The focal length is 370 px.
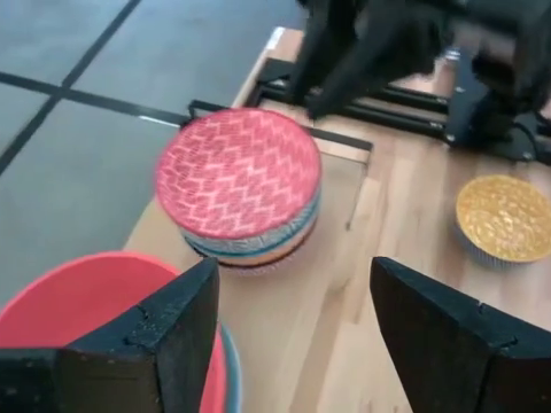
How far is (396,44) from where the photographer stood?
0.720ft

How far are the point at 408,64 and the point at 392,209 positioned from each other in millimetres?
341

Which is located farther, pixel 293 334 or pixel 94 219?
pixel 94 219

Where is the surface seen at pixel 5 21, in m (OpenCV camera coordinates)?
(-1.677, -1.151, 2.227)

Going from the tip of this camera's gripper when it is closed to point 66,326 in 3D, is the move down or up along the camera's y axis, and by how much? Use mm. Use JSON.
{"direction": "down", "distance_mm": 58}

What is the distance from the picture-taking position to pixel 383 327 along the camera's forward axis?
0.097 meters

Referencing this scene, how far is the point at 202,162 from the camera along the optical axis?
28.0cm

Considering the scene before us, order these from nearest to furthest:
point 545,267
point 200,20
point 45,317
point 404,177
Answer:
point 45,317 → point 545,267 → point 404,177 → point 200,20

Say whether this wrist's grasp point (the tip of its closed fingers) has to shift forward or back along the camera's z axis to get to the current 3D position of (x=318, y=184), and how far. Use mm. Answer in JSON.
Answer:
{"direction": "forward", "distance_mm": 148}

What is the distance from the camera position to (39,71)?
1.963 m

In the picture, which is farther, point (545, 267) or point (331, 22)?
point (545, 267)

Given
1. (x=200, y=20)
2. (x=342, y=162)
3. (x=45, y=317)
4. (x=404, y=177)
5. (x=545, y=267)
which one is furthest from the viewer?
(x=200, y=20)

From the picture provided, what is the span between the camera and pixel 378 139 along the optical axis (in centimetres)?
62.1

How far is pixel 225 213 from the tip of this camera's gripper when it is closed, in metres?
0.147

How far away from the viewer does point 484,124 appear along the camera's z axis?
56.5 centimetres

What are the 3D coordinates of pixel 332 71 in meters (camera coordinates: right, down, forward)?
(0.037, -0.089, 0.247)

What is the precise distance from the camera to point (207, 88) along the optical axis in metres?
1.848

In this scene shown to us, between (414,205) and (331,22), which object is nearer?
(331,22)

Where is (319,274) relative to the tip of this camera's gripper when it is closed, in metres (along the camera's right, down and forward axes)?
(0.034, 0.043, 0.233)

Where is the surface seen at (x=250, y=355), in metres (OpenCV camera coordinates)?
(-0.021, 0.124, 0.308)

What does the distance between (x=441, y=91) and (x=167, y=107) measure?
1430 mm

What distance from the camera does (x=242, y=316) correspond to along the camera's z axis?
32.5 cm

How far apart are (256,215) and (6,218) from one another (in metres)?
1.662

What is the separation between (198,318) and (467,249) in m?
0.516

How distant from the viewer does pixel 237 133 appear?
11.51 inches

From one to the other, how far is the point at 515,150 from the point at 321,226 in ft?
1.268

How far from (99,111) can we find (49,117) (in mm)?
247
